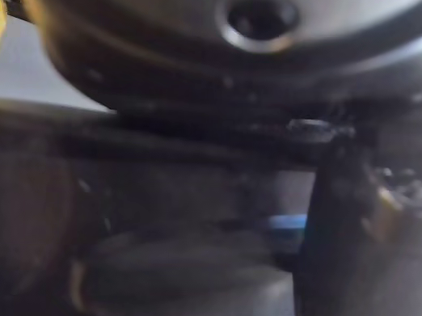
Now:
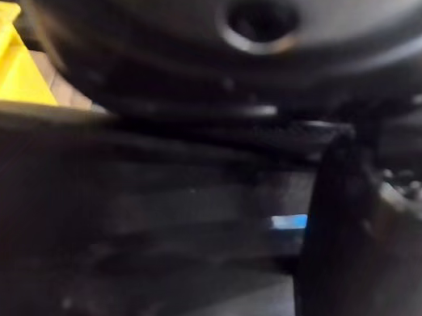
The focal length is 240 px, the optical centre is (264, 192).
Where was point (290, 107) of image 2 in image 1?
on the gripper
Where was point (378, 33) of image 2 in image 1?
moved
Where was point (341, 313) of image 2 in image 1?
on the gripper
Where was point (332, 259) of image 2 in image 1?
on the gripper
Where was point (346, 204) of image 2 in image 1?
on the gripper
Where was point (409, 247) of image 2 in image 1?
on the gripper
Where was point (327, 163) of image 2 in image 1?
on the gripper
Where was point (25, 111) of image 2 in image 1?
moved
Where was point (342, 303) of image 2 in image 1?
on the gripper
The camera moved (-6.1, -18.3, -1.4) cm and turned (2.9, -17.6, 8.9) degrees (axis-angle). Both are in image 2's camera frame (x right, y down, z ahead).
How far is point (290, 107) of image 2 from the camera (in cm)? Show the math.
Match in image 1: it moves with the camera, so can't triangulate
Depth ≈ 5.2 cm
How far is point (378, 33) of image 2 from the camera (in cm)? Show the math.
Match in image 1: it moved, so can't triangulate
Depth ≈ 4.3 cm
